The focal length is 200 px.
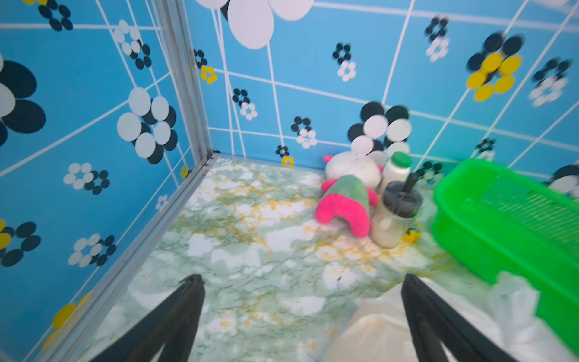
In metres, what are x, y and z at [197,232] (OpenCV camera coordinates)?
(-0.192, 0.111, 0.381)

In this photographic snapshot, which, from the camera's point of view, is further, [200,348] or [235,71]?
[235,71]

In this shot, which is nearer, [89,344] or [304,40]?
[89,344]

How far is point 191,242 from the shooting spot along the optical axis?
1.202ft

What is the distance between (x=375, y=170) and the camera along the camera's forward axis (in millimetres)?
452

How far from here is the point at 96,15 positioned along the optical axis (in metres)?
0.278

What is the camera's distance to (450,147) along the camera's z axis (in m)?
0.502

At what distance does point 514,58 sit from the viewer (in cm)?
38.5

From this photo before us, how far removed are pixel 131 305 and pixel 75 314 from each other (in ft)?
0.249

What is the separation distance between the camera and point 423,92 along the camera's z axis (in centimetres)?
44.0

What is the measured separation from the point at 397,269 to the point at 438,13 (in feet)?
1.424

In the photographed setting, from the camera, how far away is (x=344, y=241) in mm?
393

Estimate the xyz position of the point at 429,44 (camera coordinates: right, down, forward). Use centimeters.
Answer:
(25.0, -22.5, 39.0)

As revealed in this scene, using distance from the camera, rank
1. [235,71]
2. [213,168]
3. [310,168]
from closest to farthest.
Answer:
1. [235,71]
2. [213,168]
3. [310,168]

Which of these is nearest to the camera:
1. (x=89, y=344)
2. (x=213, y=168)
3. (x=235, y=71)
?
(x=89, y=344)

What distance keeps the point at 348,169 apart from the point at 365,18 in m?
0.270

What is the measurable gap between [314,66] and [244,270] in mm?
398

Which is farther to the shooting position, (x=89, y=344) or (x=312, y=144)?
(x=312, y=144)

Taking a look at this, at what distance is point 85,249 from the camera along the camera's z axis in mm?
308

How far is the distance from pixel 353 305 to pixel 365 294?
27 millimetres

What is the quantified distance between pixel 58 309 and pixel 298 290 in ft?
1.101

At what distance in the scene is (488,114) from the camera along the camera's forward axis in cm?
45.0

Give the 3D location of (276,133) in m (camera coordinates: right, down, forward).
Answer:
(-0.058, -0.090, 0.538)
